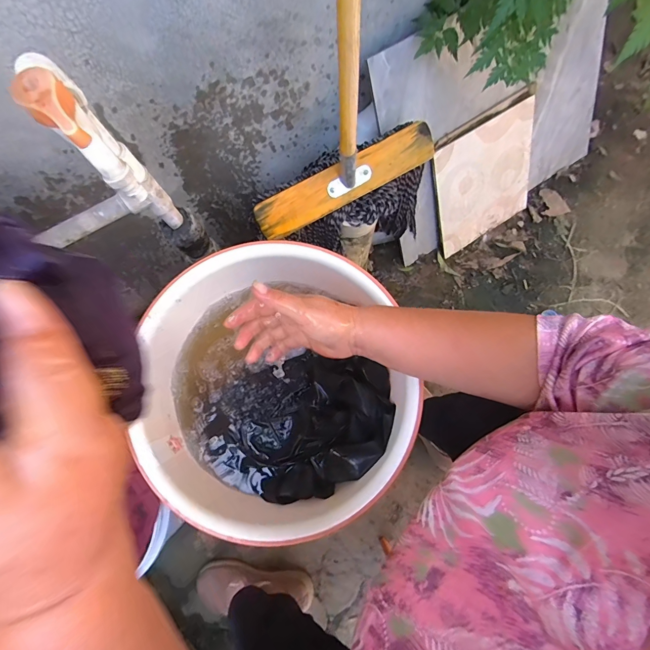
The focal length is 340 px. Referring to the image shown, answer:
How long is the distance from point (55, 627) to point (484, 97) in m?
0.972

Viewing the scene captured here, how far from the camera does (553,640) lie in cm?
18.0

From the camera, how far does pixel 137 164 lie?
0.405 meters

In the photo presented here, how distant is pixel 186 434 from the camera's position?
19.13 inches

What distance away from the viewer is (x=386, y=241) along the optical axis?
0.921m

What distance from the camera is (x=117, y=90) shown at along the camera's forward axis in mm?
437

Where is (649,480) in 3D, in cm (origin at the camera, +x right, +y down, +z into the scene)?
(18.7, 9.0, 19.7)

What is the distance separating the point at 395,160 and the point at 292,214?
0.227 m

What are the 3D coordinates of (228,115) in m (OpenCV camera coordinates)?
(-0.162, -0.350, 0.572)

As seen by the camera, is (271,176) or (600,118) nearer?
(271,176)

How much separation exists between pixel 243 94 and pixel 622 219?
1.059m

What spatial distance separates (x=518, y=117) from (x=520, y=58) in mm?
300

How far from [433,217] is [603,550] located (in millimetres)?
812

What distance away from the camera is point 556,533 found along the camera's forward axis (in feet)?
0.740

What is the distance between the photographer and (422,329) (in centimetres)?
33.0

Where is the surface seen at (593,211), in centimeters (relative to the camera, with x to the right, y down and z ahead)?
(74.9, -31.6, 95.1)

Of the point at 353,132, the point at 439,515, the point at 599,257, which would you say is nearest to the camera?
the point at 439,515

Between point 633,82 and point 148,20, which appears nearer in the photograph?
point 148,20

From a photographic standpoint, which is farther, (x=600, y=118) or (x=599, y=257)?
(x=600, y=118)

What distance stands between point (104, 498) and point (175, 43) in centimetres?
53.9

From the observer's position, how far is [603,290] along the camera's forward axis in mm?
925

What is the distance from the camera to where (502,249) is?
0.963m

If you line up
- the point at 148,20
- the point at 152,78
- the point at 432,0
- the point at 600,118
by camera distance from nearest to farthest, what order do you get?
the point at 148,20 < the point at 152,78 < the point at 432,0 < the point at 600,118
